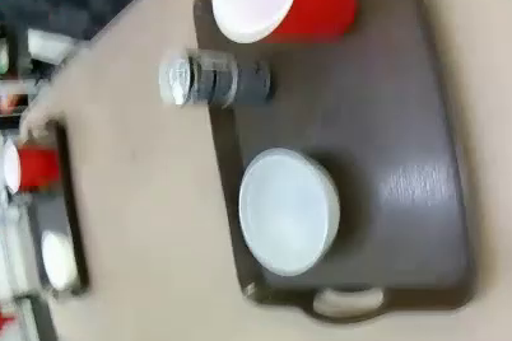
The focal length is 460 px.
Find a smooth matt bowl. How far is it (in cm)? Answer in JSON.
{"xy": [287, 200], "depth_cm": 46.8}
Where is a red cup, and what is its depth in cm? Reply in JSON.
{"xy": [29, 163], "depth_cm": 89.5}
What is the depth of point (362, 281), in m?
0.456
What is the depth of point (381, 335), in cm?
45.4
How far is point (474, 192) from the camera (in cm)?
36.0
